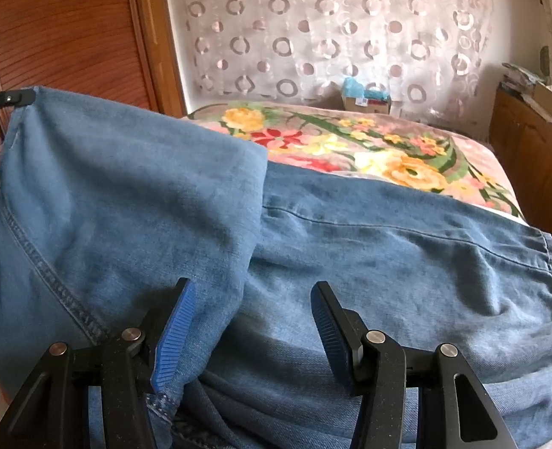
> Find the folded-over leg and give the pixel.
(124, 207)
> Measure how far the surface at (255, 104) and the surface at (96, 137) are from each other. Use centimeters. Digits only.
116.8
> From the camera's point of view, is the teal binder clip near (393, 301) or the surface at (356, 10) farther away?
teal binder clip not found
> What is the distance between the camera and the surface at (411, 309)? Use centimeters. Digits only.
14.0
